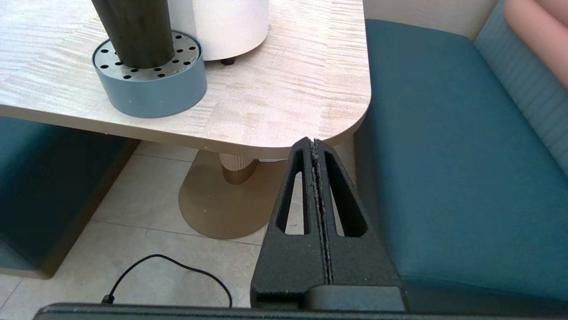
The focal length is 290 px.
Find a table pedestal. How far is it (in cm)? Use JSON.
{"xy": [225, 208], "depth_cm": 109.7}
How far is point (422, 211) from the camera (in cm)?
64.3
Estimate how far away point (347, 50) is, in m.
0.479
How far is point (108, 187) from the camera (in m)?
1.084
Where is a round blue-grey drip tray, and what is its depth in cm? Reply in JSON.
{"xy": [154, 92], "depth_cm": 30.6}
